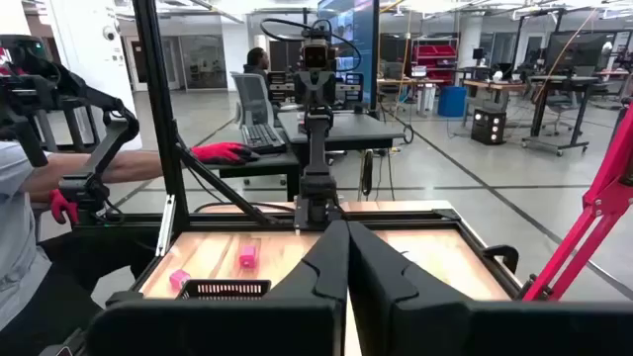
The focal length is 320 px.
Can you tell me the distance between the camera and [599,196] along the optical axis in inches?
13.61

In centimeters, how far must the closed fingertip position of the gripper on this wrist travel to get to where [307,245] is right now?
68.9

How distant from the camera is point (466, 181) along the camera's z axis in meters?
3.649

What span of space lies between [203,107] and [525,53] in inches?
215.02

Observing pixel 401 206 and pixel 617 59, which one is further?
pixel 617 59

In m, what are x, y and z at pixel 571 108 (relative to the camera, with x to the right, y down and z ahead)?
(4.065, -1.144, 5.066)

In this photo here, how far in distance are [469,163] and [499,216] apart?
1.481 metres

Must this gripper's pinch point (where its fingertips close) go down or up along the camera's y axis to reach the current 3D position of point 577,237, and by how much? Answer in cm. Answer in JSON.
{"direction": "down", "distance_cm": 4.8}

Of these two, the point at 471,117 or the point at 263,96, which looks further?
the point at 471,117

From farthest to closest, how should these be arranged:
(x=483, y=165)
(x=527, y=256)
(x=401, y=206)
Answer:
(x=483, y=165)
(x=527, y=256)
(x=401, y=206)

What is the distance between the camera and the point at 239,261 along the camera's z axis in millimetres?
724

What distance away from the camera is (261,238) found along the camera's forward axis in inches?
32.02

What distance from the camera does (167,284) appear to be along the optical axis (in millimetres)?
652

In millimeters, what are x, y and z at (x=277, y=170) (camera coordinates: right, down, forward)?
(-147, -36, 1219)

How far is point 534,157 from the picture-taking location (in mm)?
4429

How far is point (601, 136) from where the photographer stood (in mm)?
5169

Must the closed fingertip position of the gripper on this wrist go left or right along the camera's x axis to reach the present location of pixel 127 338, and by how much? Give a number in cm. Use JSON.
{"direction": "left", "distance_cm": 3.2}

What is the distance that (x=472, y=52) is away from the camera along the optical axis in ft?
18.428

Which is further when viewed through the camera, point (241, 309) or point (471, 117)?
point (471, 117)

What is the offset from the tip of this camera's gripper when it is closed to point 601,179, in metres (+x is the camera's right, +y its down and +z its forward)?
(0.296, -0.019, 0.232)

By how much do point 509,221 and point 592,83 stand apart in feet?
9.315

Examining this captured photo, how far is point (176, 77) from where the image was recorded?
556.4 cm

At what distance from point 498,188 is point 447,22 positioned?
356.1cm

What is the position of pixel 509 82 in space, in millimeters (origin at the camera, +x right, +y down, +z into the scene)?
(3114, -1567, 5121)

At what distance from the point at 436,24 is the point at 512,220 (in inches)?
163.94

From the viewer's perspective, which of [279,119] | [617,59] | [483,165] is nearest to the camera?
[279,119]
